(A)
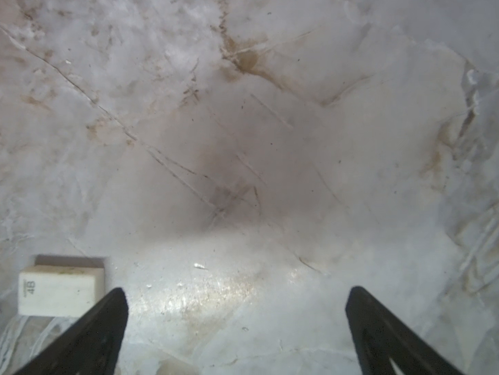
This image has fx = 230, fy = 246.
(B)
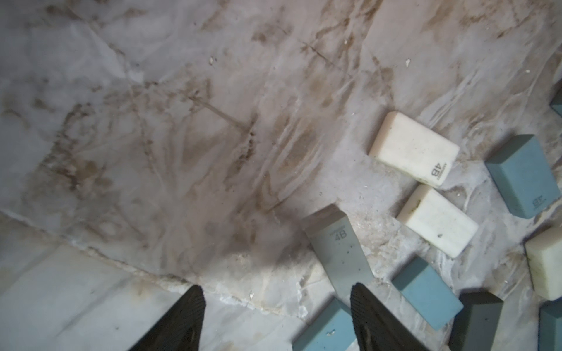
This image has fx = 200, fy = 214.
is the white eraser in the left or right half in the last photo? Right
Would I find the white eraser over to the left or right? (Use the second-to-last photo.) Left
